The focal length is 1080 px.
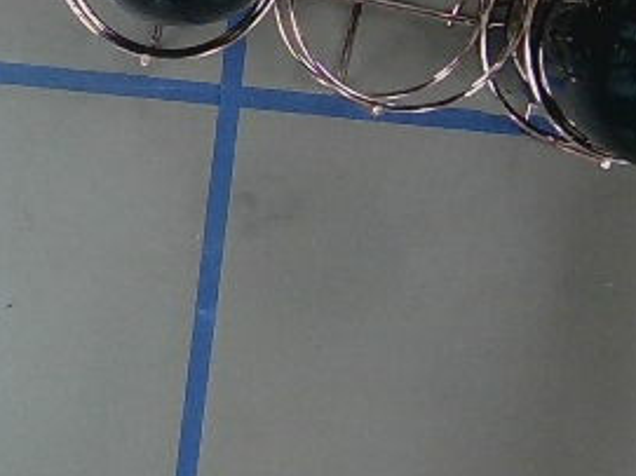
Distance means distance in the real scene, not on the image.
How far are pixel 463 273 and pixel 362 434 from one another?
3.57 inches

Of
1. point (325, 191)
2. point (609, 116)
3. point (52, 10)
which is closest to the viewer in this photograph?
point (609, 116)

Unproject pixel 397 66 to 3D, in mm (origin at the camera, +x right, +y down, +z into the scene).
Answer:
(37, -79, 502)

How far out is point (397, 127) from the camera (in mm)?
508

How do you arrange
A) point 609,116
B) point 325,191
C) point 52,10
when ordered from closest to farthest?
point 609,116, point 52,10, point 325,191

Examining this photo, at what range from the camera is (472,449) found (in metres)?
0.54

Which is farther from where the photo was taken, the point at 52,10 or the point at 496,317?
the point at 496,317

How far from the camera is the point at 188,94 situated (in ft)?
1.61

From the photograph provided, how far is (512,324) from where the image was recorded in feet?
1.75

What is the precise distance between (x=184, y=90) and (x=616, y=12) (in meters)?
0.21

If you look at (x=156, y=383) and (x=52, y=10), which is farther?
(x=156, y=383)

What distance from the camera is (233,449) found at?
527 mm

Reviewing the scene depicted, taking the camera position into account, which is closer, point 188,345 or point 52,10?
point 52,10

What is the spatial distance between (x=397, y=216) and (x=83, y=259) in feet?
0.48

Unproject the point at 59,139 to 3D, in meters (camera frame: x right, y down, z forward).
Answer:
(-0.118, -0.045, 0.489)

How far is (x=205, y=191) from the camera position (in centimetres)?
50.2

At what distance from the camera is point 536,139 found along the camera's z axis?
20.35 inches

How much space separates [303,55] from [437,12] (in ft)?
0.21

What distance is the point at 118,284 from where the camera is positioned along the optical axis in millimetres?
505

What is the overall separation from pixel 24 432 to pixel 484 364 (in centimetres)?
22.0

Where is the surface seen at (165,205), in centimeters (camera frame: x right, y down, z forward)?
(-7.1, -1.5, 50.1)

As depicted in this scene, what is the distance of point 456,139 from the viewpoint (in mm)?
512

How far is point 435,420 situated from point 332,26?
0.633 ft
